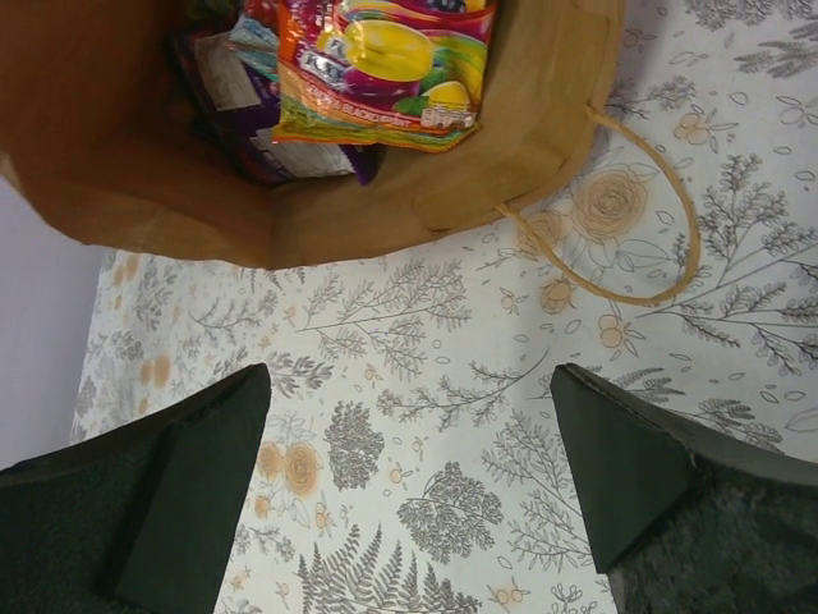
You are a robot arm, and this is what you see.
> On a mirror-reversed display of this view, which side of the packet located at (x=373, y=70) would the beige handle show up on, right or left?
Left.
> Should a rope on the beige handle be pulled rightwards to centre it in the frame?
No.
